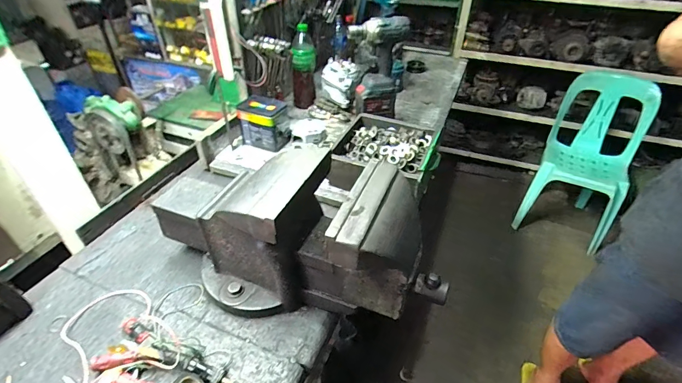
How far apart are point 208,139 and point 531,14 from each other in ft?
6.707

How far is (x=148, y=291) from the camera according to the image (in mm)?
742

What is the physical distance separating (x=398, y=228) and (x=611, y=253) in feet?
2.572

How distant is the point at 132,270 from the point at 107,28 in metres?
1.420

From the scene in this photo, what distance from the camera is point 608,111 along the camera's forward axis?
1942 mm

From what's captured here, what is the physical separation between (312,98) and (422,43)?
1.476 metres

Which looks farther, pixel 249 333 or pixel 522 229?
pixel 522 229

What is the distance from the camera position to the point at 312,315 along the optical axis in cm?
69.0

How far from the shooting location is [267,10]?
3.447ft

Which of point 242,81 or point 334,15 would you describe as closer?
point 242,81

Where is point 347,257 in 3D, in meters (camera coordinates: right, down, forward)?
(0.009, 0.090, 0.486)

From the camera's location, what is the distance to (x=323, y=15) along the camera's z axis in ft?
4.300

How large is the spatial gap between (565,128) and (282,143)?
199.9 centimetres

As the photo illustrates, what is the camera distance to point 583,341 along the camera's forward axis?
1087 mm

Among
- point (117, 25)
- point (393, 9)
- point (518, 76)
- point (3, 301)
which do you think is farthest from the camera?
point (518, 76)

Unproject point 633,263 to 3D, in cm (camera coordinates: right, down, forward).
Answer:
(73.2, 18.2, 89.5)

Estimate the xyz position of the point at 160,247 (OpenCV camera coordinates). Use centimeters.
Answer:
(-41.3, 12.8, 81.6)

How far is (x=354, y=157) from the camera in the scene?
935 mm

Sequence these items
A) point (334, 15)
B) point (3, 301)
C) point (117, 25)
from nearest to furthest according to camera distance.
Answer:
point (3, 301) < point (334, 15) < point (117, 25)

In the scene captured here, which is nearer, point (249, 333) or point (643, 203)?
point (249, 333)

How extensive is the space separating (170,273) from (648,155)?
2711 millimetres

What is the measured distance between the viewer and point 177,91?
1.711 meters

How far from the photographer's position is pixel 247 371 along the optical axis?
1.998ft
